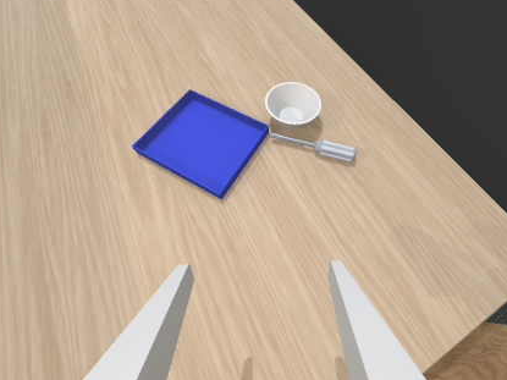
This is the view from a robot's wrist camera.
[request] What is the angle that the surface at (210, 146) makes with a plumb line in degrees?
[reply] About 90 degrees
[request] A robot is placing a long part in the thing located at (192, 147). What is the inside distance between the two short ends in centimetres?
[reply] About 15.5 cm
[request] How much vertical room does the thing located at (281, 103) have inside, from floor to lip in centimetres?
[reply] About 3.3 cm
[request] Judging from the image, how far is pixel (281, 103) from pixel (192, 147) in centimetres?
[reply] About 16.9 cm
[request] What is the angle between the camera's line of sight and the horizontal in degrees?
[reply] About 66 degrees
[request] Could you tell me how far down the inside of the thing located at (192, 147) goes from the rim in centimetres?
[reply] About 1.7 cm
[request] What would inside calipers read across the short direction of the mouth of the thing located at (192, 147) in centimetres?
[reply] About 13.5 cm
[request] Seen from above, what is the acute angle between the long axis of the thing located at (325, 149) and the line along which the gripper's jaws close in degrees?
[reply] About 16 degrees
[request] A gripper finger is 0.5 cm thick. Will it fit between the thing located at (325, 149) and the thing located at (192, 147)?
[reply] Yes
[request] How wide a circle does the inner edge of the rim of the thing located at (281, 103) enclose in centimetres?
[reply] About 8.4 cm
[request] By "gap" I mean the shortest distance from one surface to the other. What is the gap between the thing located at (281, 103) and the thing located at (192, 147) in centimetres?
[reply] About 1.5 cm
